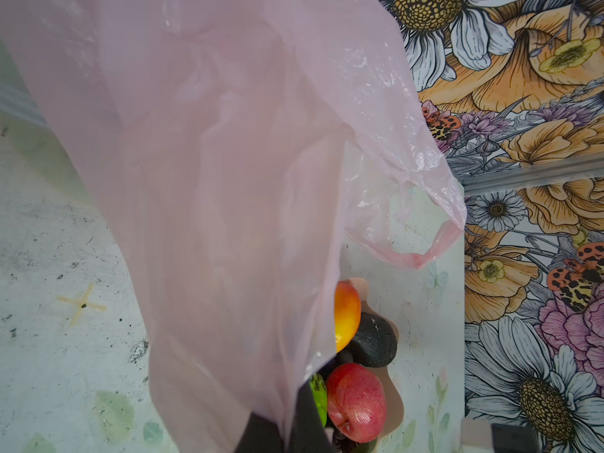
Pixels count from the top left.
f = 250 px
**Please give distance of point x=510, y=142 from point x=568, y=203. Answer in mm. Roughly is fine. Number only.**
203

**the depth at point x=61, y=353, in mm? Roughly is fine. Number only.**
184

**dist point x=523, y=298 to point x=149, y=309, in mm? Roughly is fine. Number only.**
832

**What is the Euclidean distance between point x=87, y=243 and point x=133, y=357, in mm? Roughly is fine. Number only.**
99

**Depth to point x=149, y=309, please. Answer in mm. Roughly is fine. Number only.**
200

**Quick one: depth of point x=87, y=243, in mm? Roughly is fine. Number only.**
198

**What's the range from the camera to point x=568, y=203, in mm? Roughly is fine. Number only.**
667

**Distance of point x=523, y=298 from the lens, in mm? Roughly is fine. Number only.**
680

